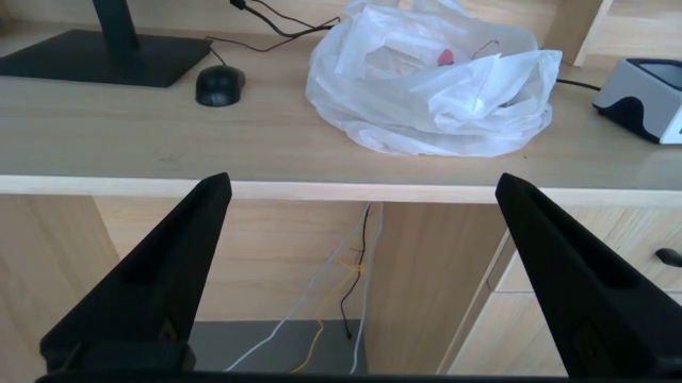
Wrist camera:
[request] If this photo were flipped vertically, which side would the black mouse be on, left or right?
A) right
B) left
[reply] B
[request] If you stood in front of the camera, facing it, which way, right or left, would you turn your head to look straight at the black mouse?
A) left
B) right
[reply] B
